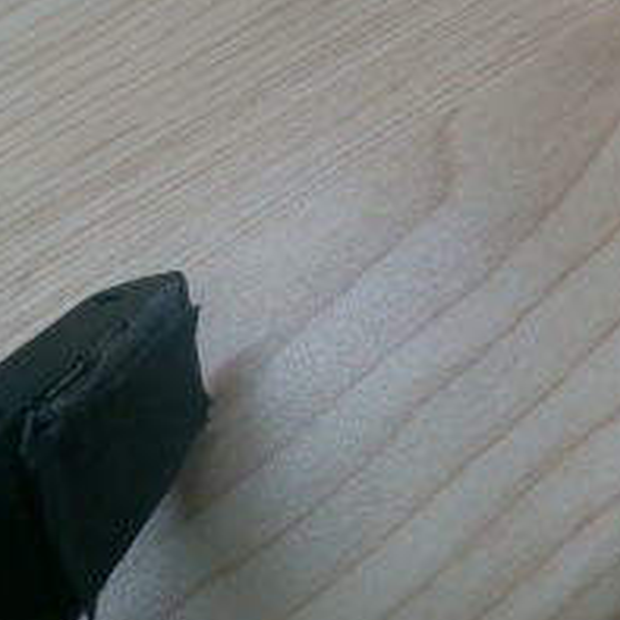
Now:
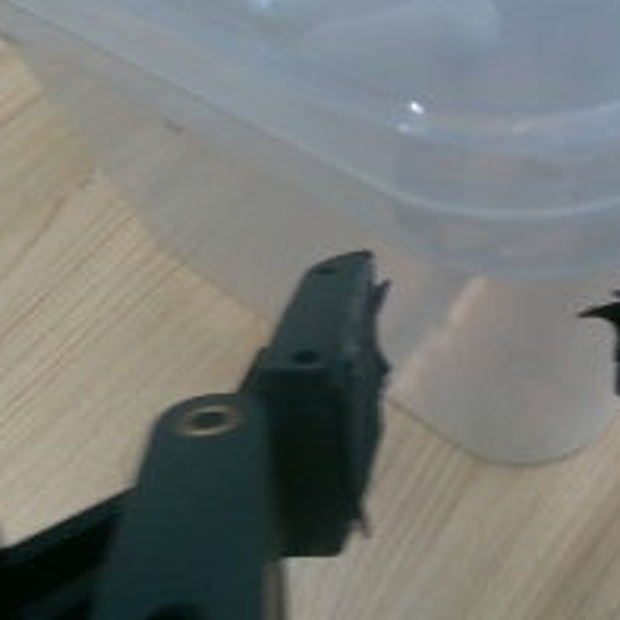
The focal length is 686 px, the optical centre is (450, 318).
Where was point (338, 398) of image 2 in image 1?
on the gripper
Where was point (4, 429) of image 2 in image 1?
[251, 53]
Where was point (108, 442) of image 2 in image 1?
[414, 107]
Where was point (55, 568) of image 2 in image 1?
on the gripper
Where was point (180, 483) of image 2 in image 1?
on the gripper
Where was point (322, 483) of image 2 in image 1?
on the gripper
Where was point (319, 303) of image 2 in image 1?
on the gripper
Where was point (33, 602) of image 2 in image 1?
on the gripper
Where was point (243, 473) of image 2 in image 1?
on the gripper
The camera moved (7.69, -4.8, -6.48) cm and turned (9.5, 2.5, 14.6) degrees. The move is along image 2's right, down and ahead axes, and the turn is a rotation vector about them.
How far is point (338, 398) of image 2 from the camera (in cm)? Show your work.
Match in image 1: it moves with the camera, so can't triangulate
Estimated depth ≈ 7.9 cm
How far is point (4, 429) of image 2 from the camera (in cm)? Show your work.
Match in image 1: (251, 53)
Lens distortion: small
Without the rotation = (251, 53) rotated by (-9.5, -2.5, -14.6) degrees = (183, 232)
Shift in y = 232 - 429 = -197 px
Pixels from centre = 232 - 318 = -86 px
Depth = (focal length * move down - pixels from centre * move ahead) / shift = (686 * (-4.8) - (-86) * (-6.48)) / (-197) = (-3292.8 - 557.28) / (-197) = -3850.08 / (-197) = 19.5 cm
